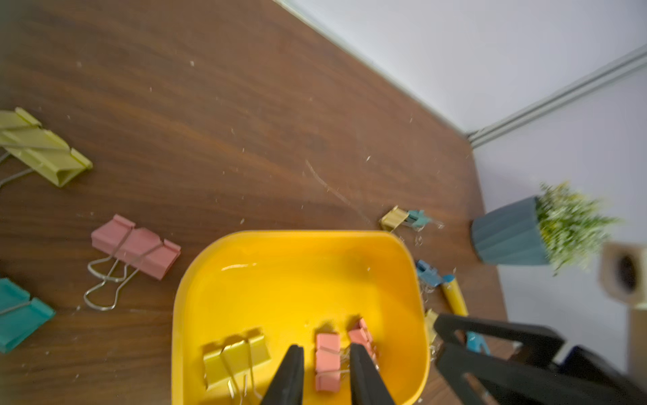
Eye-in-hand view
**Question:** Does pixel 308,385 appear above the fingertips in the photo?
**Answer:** no

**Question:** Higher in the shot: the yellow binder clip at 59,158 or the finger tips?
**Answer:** the yellow binder clip at 59,158

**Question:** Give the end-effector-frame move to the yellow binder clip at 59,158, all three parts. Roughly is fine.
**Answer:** 192 mm left, 50 mm up, 104 mm forward

